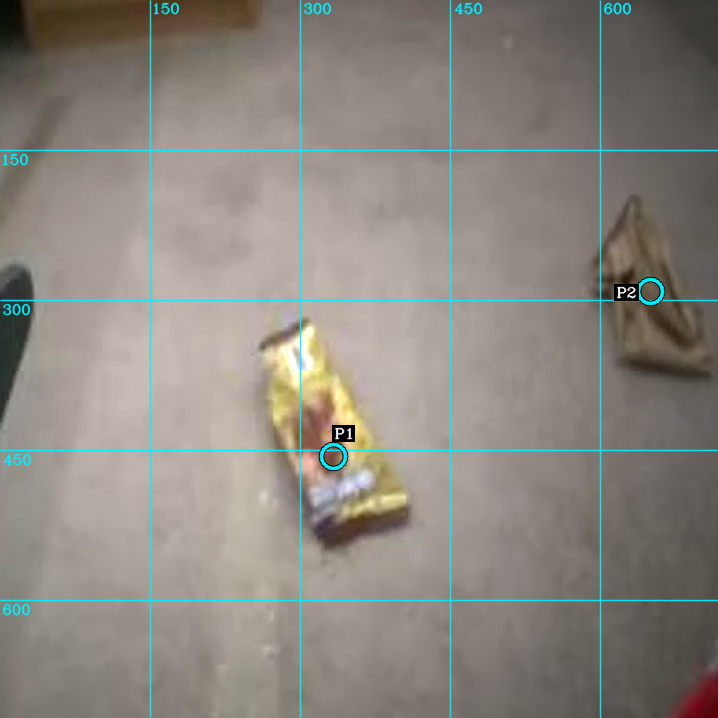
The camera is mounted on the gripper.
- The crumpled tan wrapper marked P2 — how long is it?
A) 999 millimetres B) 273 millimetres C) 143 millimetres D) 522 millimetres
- C
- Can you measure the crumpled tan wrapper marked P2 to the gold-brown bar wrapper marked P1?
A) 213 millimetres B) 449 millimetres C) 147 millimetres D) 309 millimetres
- D
